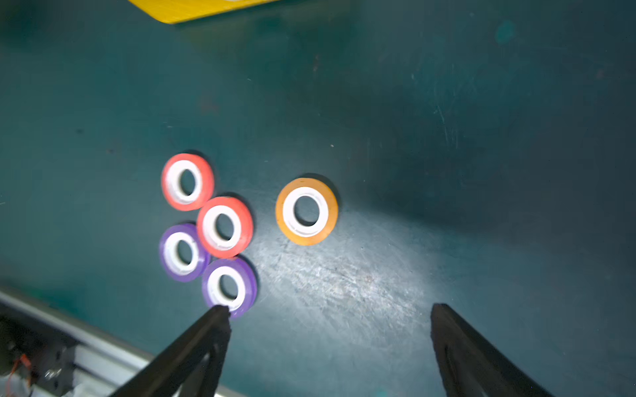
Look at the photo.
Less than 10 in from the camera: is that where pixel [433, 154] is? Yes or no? Yes
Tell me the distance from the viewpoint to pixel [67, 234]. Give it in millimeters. 261 mm or so.
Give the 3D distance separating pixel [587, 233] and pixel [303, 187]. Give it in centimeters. That's roughly 20.9 cm.
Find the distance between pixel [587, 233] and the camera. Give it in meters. Somewhere near 0.157 m.
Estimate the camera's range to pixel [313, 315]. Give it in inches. Roughly 8.0 in.
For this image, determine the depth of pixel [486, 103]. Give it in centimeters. Maybe 16.6 cm.
